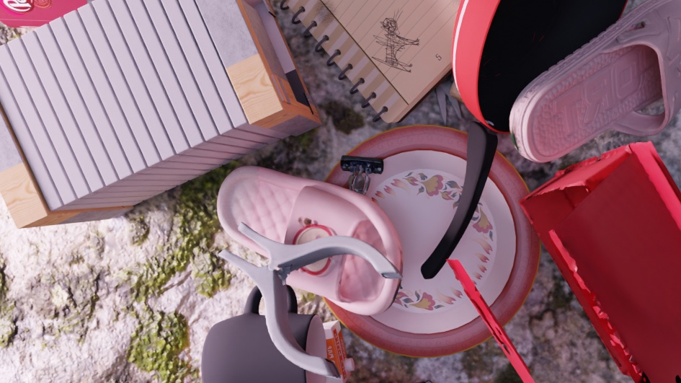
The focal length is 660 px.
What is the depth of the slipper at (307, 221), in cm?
62.0
